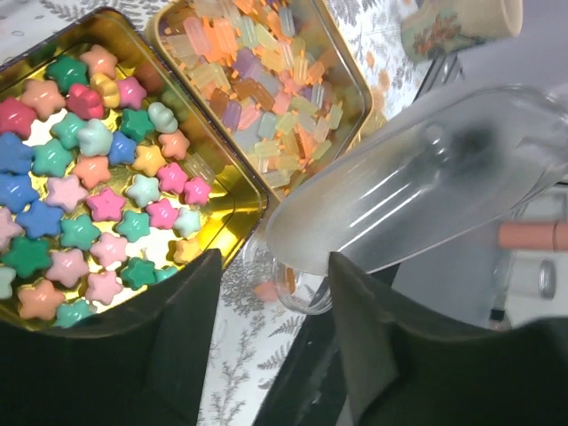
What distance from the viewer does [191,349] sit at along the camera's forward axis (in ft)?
0.349

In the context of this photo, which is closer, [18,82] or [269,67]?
[18,82]

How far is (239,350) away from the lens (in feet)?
1.038

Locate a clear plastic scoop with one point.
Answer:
(417, 186)

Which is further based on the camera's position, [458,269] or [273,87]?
[458,269]

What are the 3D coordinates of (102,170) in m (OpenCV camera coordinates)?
(-0.115, -0.030, 0.229)

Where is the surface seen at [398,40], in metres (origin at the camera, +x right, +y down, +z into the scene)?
(0.187, -0.269, 0.529)

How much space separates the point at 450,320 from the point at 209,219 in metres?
0.234

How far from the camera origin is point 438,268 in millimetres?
593

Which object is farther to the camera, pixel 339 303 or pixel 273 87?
pixel 273 87

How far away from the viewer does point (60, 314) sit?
21.3cm

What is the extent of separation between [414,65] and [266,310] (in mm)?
464

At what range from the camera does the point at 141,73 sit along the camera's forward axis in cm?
24.2

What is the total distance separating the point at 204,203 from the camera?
282mm

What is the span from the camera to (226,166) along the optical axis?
10.86 inches

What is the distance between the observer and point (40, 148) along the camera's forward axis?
207 millimetres

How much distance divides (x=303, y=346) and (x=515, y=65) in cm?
62.9

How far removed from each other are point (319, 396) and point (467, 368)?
0.383 m
